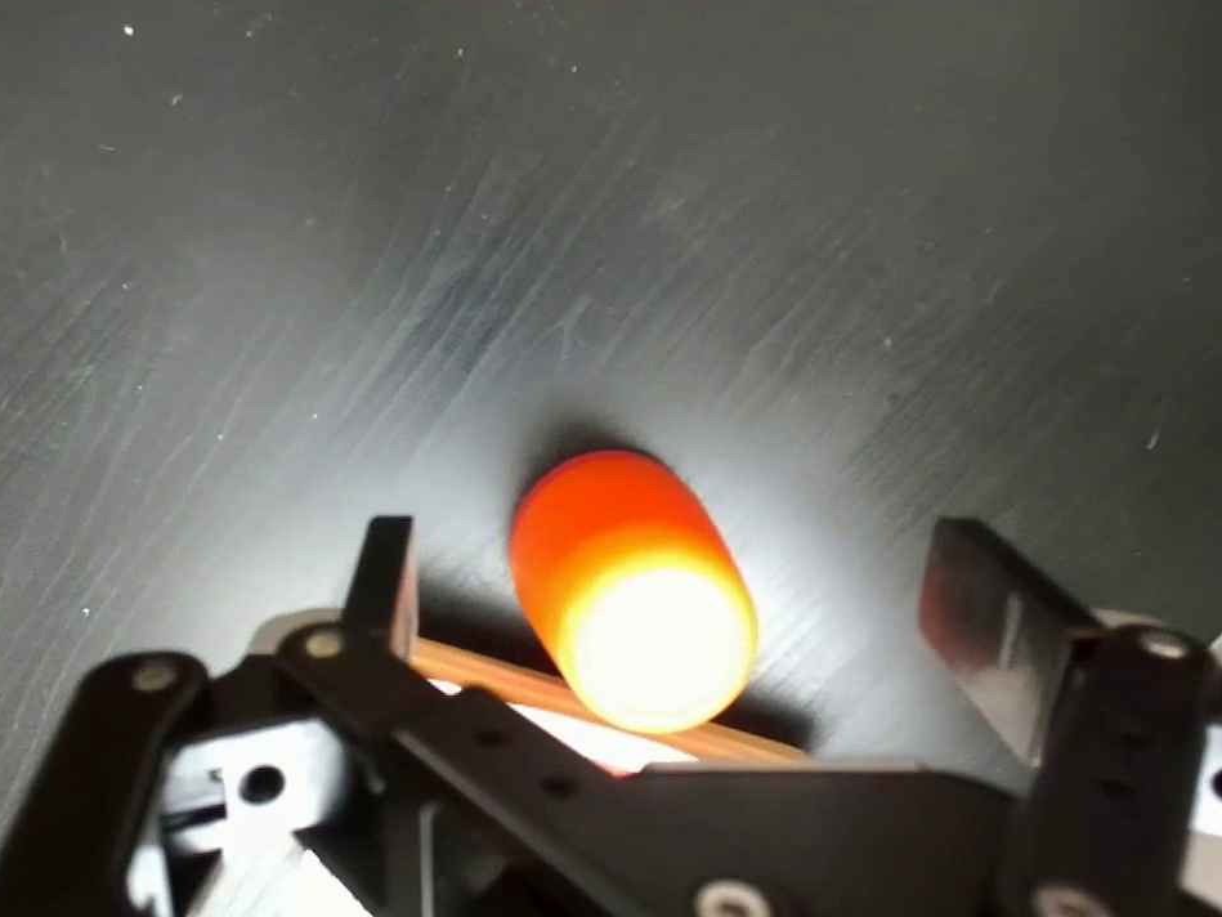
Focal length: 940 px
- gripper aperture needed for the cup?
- 0.062 m
